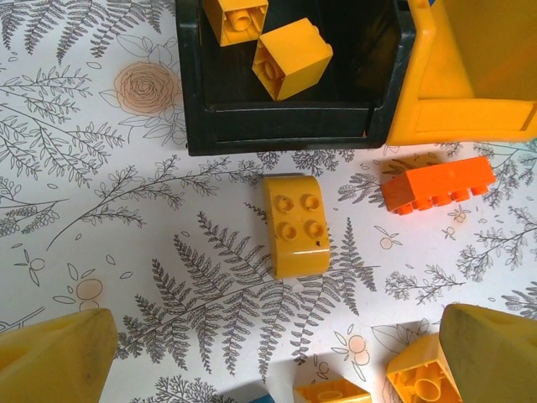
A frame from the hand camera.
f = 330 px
Q: If you stood beside the camera facing the same way as the lens, which side is the yellow bin seen at (468, 90) on, left or right?
A: right
Q: Seen through the front of a slide of this image, which side holds the yellow bin seen at (468, 90), right or left?
A: right
